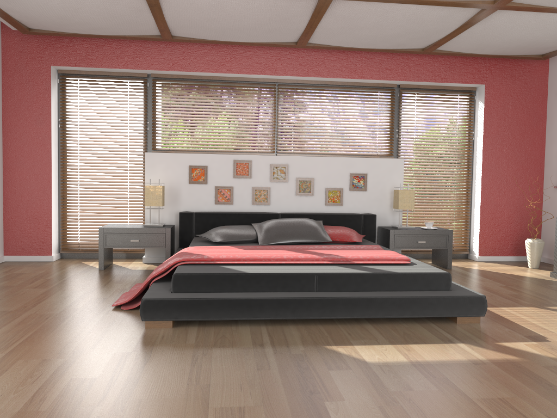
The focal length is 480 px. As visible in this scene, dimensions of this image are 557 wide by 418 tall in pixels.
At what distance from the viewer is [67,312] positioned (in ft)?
10.6

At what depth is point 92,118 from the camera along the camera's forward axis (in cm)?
540

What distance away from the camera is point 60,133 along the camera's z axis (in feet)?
17.6

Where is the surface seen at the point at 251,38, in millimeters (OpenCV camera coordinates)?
(-277, -1720, 4865)

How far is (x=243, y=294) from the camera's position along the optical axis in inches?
119

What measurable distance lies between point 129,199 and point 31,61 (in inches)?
69.6

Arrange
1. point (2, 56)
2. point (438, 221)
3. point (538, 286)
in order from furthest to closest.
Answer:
point (438, 221), point (2, 56), point (538, 286)

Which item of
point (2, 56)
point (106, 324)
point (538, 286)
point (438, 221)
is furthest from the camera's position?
point (438, 221)

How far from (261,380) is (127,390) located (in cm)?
58

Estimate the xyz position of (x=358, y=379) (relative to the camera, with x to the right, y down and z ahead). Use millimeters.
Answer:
(366, 776, 2202)

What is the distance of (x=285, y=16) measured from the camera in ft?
13.8

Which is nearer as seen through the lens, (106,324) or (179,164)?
(106,324)

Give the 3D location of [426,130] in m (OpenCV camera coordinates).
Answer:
(1.80, -0.95, 5.89)

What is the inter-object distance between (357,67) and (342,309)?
11.2ft

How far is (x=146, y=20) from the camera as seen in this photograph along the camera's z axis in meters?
4.43

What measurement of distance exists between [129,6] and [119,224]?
2213 millimetres

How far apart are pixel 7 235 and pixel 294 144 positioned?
10.9ft

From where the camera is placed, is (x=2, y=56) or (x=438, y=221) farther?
(x=438, y=221)

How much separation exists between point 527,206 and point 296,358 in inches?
179

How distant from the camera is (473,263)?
566cm

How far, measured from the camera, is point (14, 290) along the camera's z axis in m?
3.83

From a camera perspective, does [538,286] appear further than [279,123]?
No

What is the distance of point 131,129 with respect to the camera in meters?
5.45
